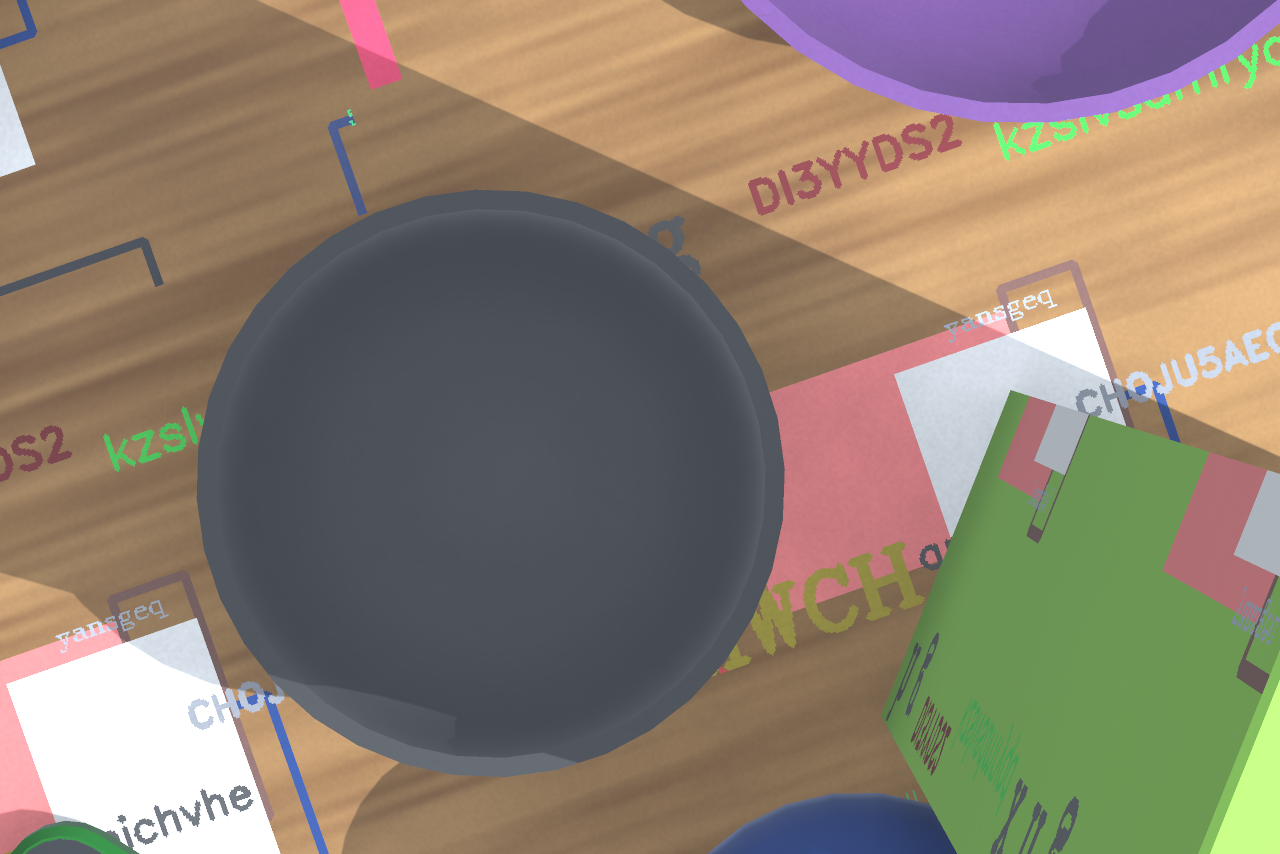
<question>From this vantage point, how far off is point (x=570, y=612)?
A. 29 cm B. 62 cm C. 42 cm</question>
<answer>B. 62 cm</answer>
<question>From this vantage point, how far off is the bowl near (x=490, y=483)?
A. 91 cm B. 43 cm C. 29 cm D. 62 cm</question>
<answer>D. 62 cm</answer>
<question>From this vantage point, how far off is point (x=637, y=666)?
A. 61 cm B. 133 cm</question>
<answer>A. 61 cm</answer>
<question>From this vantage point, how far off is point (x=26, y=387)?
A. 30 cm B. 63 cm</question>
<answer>B. 63 cm</answer>
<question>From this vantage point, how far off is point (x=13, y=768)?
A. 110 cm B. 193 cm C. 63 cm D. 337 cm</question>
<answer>C. 63 cm</answer>
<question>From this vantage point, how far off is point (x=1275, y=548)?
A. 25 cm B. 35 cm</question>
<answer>B. 35 cm</answer>
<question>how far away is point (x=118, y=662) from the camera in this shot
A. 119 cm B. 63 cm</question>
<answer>B. 63 cm</answer>
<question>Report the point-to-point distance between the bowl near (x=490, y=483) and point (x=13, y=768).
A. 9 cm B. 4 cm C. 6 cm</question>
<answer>A. 9 cm</answer>
